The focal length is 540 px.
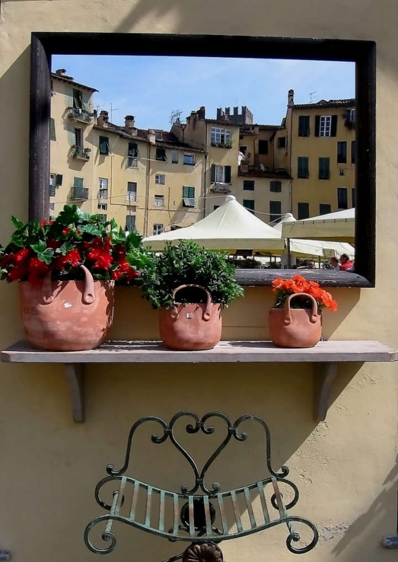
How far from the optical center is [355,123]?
8.33 feet

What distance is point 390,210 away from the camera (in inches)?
100

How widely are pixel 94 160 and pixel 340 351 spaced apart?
55.5 inches

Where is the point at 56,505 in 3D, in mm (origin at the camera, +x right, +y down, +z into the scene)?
(-655, 1034, 2500)

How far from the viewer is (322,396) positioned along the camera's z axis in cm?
243

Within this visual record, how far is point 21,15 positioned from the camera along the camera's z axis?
2.49 metres

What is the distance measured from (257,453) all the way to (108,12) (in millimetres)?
2164

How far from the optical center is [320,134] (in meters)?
2.60

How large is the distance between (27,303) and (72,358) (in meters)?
0.29

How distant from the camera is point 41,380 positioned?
2.52 m

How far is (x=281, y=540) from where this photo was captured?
2527 millimetres

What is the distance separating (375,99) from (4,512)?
2558mm

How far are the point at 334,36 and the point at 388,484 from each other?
213 centimetres

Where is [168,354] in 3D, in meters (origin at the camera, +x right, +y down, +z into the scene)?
(-0.12, 0.28, 2.11)

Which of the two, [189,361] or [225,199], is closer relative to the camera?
[189,361]

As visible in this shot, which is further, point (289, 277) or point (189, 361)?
point (289, 277)

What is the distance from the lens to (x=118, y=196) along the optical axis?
255 cm

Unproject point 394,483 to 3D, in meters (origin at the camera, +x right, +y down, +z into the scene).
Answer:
(0.93, 0.96, 2.57)

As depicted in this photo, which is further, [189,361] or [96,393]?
[96,393]

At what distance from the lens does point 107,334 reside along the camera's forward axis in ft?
7.60

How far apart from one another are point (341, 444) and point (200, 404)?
693mm
